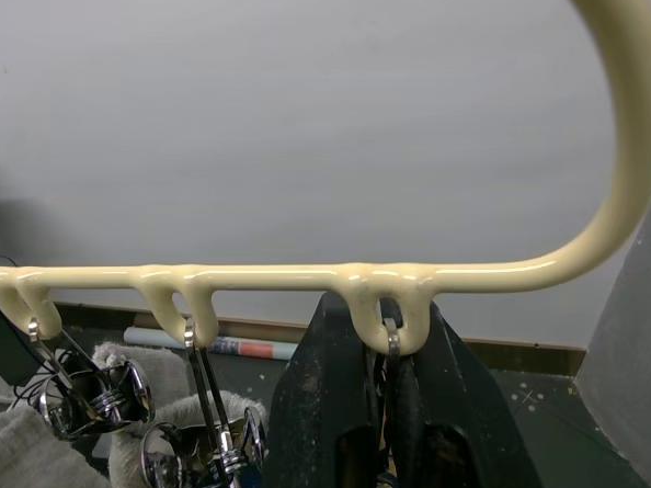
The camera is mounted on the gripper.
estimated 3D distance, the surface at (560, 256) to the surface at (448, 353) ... 2.4 centimetres
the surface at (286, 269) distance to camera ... 7.4 centimetres
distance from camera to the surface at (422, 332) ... 7.0 centimetres
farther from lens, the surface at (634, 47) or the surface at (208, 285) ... the surface at (208, 285)
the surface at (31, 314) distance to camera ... 10.0 centimetres
